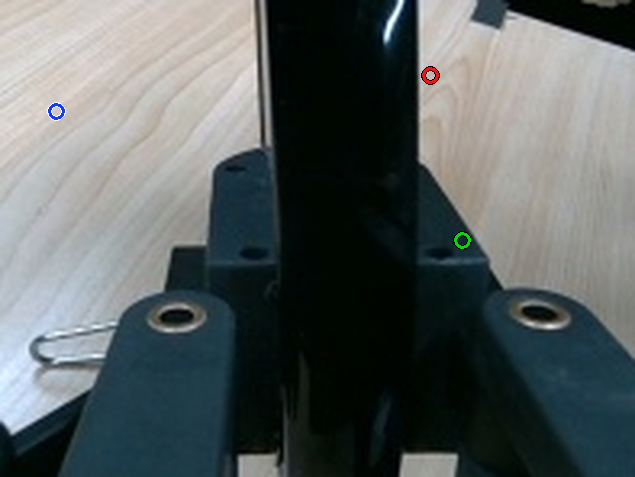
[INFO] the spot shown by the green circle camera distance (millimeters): 94
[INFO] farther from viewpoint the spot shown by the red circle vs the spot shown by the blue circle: spot shown by the red circle
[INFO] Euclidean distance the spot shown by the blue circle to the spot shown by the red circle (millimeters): 204
